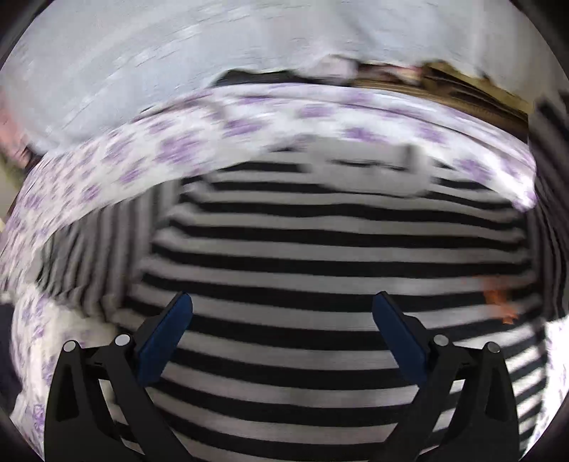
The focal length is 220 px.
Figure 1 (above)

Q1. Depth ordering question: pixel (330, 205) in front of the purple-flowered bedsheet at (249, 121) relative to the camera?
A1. Yes.

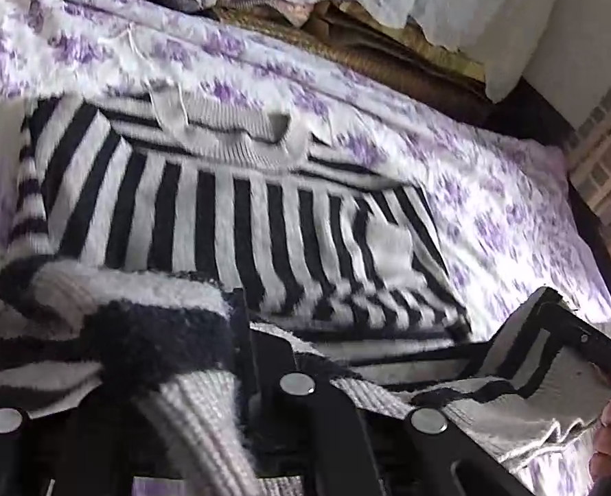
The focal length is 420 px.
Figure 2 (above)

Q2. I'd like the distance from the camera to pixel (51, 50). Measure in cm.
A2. About 29.8 centimetres.

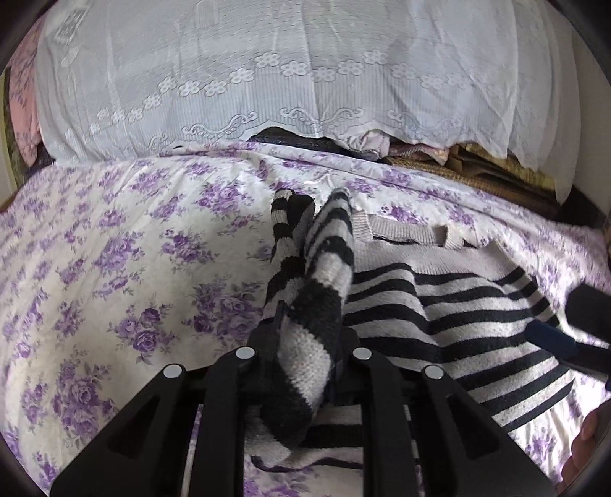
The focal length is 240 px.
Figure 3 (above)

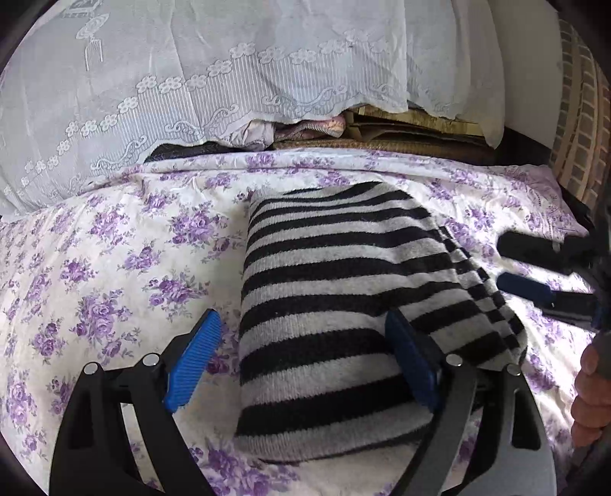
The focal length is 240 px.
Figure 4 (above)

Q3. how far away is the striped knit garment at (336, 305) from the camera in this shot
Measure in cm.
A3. About 12.2 centimetres.

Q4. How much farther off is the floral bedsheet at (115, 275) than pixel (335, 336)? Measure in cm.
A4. About 9.8 centimetres.

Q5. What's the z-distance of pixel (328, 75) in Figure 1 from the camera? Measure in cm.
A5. About 35.3 centimetres.

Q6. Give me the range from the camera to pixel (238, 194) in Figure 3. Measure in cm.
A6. About 30.0 centimetres.

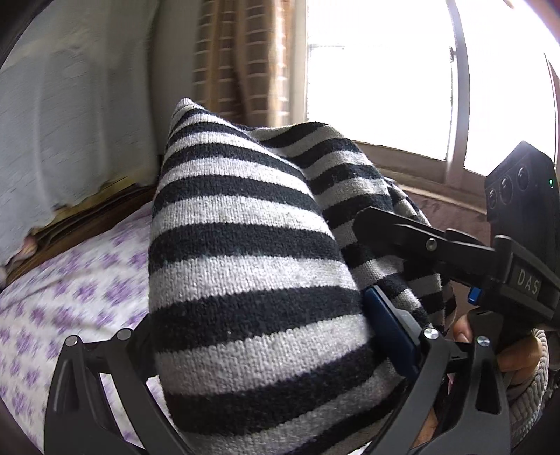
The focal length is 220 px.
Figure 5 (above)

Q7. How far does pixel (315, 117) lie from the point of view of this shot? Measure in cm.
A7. About 64.2 centimetres.

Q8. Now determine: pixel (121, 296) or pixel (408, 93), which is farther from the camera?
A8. Pixel (408, 93).

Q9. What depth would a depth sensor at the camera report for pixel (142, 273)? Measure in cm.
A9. About 39.1 centimetres.

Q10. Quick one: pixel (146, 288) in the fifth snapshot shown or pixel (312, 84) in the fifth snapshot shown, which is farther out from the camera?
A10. Pixel (312, 84) in the fifth snapshot shown.

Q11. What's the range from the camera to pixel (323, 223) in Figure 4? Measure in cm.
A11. About 18.6 centimetres.

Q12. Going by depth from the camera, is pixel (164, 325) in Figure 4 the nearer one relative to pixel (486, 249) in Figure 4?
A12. Yes.

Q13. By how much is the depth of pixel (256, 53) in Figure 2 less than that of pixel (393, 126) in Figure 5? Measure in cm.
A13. 12.3 centimetres.

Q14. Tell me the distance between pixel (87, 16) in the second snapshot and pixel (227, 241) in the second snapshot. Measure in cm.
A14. About 29.4 centimetres.

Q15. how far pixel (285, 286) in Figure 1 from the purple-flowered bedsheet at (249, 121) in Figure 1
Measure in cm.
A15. About 22.0 centimetres.

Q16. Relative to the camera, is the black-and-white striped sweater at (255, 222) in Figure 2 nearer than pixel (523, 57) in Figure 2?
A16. Yes.

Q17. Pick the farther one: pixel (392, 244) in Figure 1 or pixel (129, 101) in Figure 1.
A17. Pixel (129, 101) in Figure 1.

